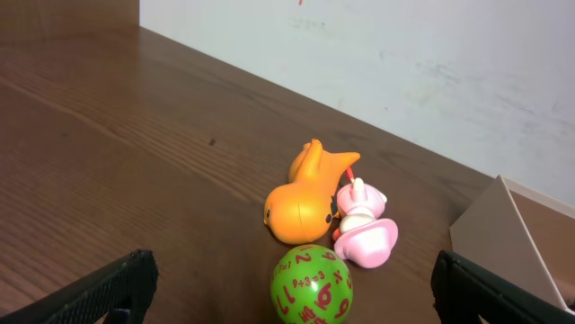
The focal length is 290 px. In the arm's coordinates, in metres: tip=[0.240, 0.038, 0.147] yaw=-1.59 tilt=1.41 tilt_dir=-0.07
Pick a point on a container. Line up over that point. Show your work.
Container: at (512, 235)
Spot straight below the gripper: below the picture
Gap right in the picture ≈ 0.246 m
Gap up in the picture ≈ 0.129 m
Picture right, in the arm's axes = (cos(yaw), sin(yaw)) = (cos(-1.59), sin(-1.59)) = (-0.019, -1.000)
Picture up, in the arm's axes = (-sin(yaw), cos(yaw)) = (1.000, -0.019)
Move = gap right · picture right + gap up · picture up = 0.246 · (-0.019, -1.000) + 0.129 · (1.000, -0.019) = (0.124, -0.248) m
New position = tip + move = (0.240, 0.038) + (0.124, -0.248) = (0.364, -0.210) m
Distance to move = √(0.124² + (-0.248)²) = 0.277 m
Already lined up (within 0.02 m)? 0.277 ≥ 0.02, so no
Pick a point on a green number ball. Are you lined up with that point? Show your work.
Green number ball: at (313, 283)
Spot straight below the gripper: below the picture
Gap right in the picture ≈ 0.051 m
Gap up in the picture ≈ 0.064 m
Picture right, in the arm's axes = (cos(yaw), sin(yaw)) = (cos(-1.59), sin(-1.59)) = (-0.019, -1.000)
Picture up, in the arm's axes = (-sin(yaw), cos(yaw)) = (1.000, -0.019)
Move = gap right · picture right + gap up · picture up = 0.051 · (-0.019, -1.000) + 0.064 · (1.000, -0.019) = (0.063, -0.052) m
New position = tip + move = (0.240, 0.038) + (0.063, -0.052) = (0.303, -0.014) m
Distance to move = √(0.063² + (-0.052)²) = 0.082 m
Lined up (within 0.02 m)? 0.082 ≥ 0.02, so no
